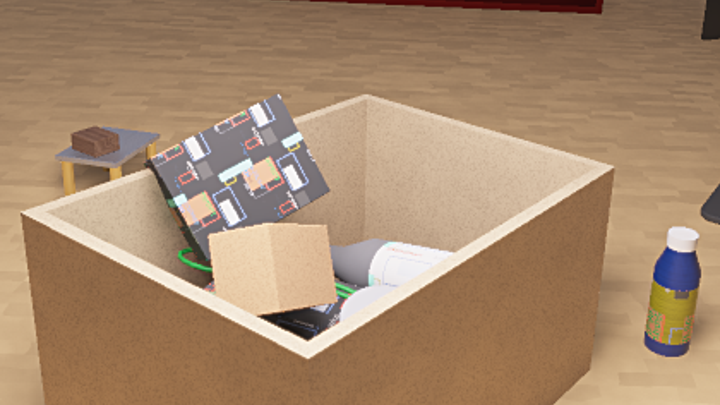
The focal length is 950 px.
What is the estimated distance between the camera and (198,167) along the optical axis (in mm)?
804

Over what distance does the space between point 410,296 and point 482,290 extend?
0.10 m

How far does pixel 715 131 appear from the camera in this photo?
1.57m

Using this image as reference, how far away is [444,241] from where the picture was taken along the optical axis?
1.00 meters

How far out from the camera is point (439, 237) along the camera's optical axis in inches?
39.42

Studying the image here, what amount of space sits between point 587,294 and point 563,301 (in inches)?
1.98

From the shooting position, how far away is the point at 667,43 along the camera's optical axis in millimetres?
2093

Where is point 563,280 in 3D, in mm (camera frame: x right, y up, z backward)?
(179, -69, -827)

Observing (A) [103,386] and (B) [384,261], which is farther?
(B) [384,261]

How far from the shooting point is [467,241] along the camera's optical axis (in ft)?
3.21

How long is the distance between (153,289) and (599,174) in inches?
15.73

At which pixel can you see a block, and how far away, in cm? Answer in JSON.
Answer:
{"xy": [95, 141], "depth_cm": 125.8}

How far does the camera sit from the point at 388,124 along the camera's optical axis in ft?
3.28

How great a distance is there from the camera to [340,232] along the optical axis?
3.414ft

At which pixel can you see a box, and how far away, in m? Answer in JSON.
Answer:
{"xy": [273, 268], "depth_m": 0.671}

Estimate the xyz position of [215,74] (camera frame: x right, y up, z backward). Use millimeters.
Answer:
(-271, 241, -1806)

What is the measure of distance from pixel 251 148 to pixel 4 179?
0.66 metres
